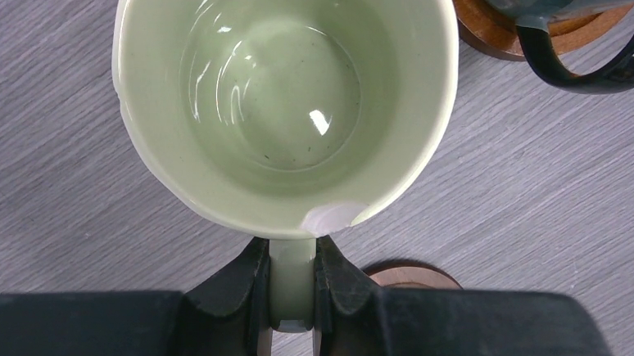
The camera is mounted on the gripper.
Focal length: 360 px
Distance from the jaw tips to the pale green cup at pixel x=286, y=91 along the approach axis, in centimetres? Round it. Answer in JSON. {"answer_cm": 6}
if the hand moves 11 centimetres straight ahead, does it still fall short of the coaster at pixel x=486, y=28
Answer in JSON. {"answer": false}
How far must the arm move sideways so the gripper is aligned with the coaster at pixel x=486, y=28, in centimetres? Round it. Answer in JSON. Positive means right. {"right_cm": 9}
